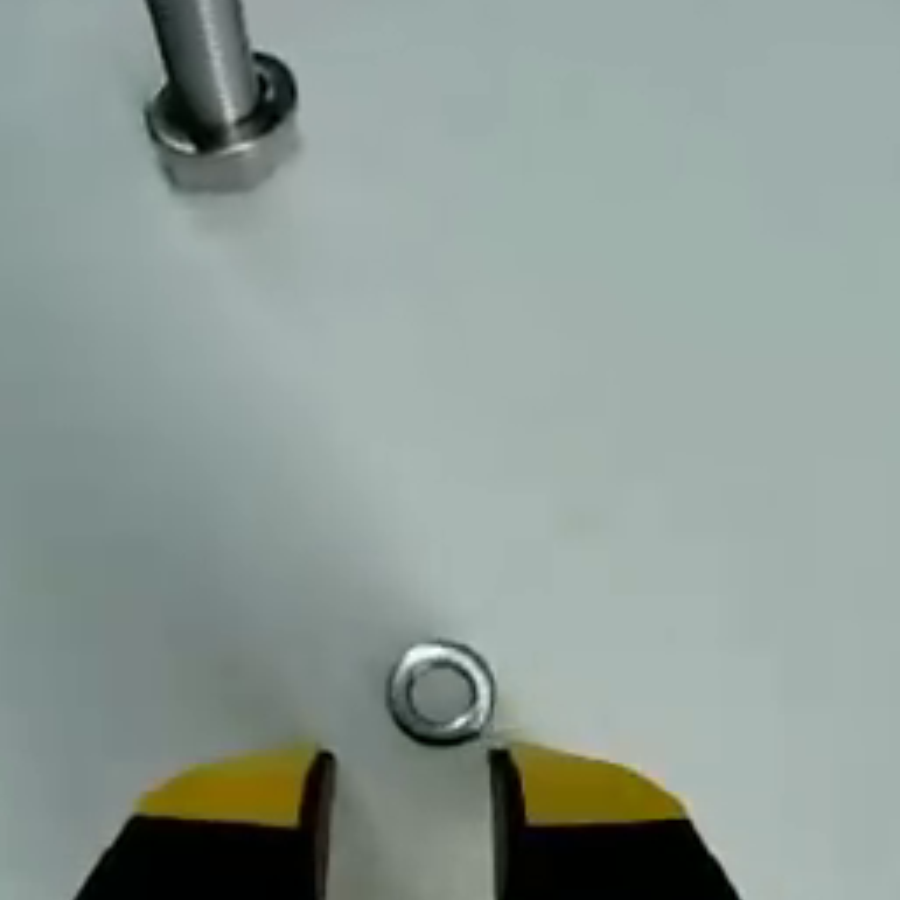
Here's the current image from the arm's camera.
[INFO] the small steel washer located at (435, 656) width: 2.0cm.
